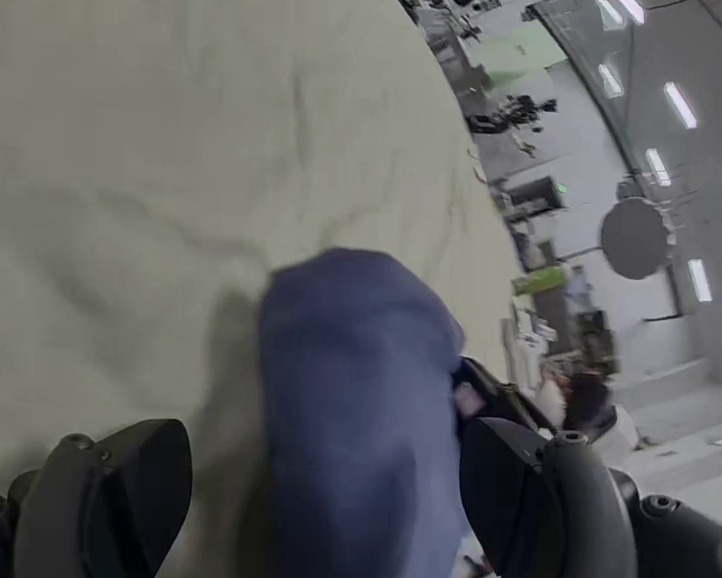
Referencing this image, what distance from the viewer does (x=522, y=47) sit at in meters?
4.493

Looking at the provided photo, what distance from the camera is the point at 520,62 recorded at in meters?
4.450

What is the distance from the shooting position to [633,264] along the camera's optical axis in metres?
3.067

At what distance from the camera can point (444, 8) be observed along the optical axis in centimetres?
386.9

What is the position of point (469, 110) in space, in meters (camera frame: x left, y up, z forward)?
(-1.664, 2.618, 4.974)

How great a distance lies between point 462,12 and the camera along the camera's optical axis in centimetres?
383.1

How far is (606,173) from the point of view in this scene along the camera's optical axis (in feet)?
14.459

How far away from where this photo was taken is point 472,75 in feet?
14.776

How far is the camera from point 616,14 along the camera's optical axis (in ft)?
18.431

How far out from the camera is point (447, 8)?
12.624 feet

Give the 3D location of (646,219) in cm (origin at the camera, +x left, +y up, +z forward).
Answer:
(-292.5, 63.0, 303.9)

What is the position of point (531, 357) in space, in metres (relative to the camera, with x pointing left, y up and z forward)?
(-0.411, -0.170, 0.837)

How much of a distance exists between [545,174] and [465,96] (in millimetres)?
1627
